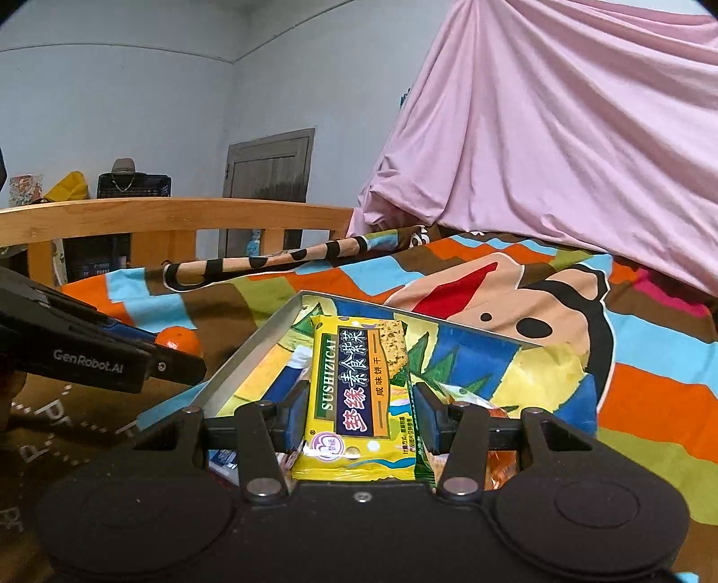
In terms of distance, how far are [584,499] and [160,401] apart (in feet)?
0.97

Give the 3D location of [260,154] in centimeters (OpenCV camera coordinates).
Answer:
(-56.5, -85.5, 166.2)

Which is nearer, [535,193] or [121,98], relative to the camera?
[535,193]

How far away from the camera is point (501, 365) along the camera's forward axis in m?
0.35

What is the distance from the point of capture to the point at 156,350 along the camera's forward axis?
5.67 inches

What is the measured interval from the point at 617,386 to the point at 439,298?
0.25 m

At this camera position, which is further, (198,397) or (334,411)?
(198,397)

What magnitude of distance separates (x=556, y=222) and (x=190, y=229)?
24.84 inches

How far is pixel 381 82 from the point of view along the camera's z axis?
1076 millimetres

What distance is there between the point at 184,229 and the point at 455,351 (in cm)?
46.0

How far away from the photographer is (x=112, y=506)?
0.04m

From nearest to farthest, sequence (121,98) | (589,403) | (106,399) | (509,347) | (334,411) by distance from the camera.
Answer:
(334,411)
(106,399)
(589,403)
(509,347)
(121,98)

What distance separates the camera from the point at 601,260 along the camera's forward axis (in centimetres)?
41.8

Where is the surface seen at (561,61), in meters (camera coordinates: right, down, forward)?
(0.442, -0.552, 0.492)

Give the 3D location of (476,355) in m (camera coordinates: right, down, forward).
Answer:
(0.127, 0.052, 0.359)

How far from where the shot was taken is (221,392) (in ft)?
0.96

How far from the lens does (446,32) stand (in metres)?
0.71

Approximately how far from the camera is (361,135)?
117.9 cm

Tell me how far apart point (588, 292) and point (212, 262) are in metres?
0.54

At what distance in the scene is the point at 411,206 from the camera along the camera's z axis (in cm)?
71.1

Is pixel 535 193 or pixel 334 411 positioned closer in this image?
pixel 334 411

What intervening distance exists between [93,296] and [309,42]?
168.5cm

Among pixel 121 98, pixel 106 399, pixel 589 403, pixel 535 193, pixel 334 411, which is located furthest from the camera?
pixel 121 98
